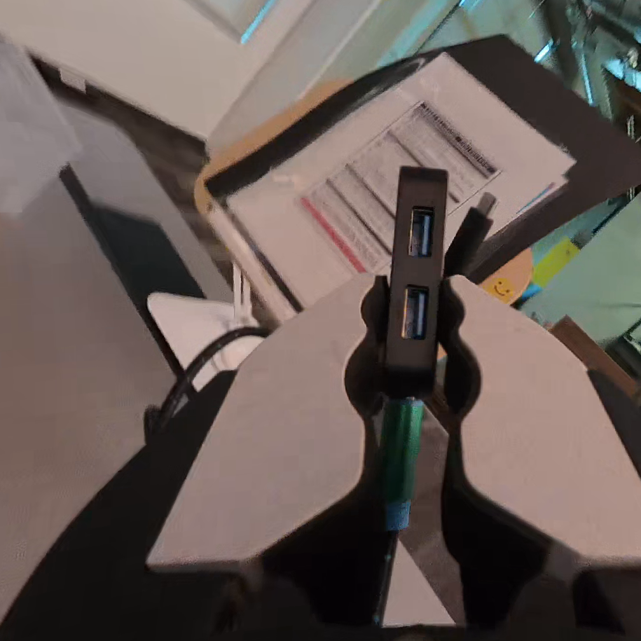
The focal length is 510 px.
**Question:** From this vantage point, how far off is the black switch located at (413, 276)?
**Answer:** ~12.4 centimetres

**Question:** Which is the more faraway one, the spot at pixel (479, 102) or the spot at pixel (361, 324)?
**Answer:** the spot at pixel (479, 102)

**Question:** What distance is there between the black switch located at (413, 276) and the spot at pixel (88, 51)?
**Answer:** ~349.0 centimetres

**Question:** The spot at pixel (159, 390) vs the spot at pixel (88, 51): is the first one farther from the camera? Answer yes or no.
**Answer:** no

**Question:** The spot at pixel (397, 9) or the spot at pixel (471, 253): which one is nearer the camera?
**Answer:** the spot at pixel (471, 253)

